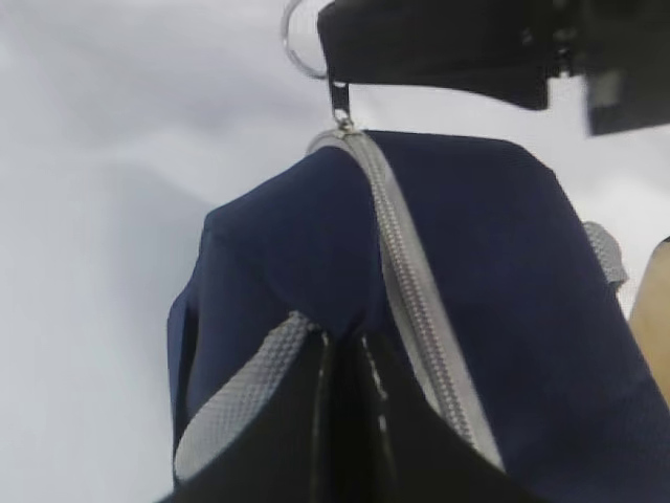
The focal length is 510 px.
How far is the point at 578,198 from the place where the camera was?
16.10 inches

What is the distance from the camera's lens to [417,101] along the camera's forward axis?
40.2 cm

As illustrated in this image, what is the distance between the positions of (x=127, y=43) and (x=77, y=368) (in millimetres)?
217

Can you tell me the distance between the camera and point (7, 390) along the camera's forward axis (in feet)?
0.961

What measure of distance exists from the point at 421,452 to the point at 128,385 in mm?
276

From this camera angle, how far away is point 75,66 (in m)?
0.347

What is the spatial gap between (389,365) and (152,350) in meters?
0.250

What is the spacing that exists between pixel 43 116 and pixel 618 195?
1.394ft

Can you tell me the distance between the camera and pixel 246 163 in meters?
0.354

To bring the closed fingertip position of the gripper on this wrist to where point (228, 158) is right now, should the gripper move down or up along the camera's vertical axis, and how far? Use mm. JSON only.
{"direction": "up", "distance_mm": 83}

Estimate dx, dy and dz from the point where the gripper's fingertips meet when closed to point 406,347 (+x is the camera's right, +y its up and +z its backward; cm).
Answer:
(1.6, 0.3, -1.2)

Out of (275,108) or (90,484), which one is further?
(275,108)

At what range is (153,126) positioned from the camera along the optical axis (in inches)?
13.67

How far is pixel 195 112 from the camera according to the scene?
1.168 ft

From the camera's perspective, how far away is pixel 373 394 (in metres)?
0.092

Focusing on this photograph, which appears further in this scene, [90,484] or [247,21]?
[247,21]

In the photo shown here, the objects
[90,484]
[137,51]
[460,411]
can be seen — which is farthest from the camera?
[137,51]

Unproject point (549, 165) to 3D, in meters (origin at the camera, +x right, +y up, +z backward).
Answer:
(0.170, 0.055, -0.411)

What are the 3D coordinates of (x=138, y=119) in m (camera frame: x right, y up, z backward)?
(-0.131, 0.076, -0.346)

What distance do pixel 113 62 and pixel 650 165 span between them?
42.3 cm

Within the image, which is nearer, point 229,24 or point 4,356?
point 4,356

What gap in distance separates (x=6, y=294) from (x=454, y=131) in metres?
0.322

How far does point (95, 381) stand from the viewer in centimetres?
30.3

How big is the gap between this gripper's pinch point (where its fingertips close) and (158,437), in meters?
0.227

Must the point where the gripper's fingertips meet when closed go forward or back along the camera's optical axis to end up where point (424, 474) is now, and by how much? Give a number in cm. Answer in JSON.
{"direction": "back", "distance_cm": 5.4}

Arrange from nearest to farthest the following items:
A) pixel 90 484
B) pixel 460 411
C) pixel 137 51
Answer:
pixel 460 411 → pixel 90 484 → pixel 137 51

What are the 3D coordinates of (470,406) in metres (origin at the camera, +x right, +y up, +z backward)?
(0.035, -0.044, -0.134)
